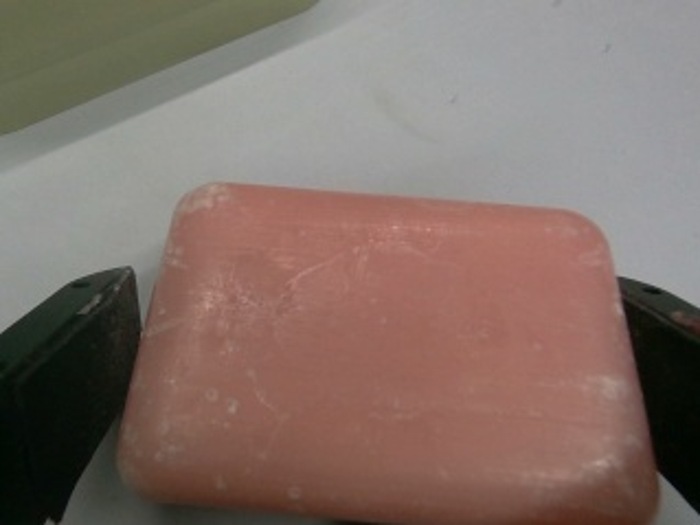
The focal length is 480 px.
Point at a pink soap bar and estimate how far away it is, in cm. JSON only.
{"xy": [387, 374], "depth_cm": 6.5}
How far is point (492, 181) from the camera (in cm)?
11.8
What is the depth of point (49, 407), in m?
0.063
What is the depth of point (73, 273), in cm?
10.7
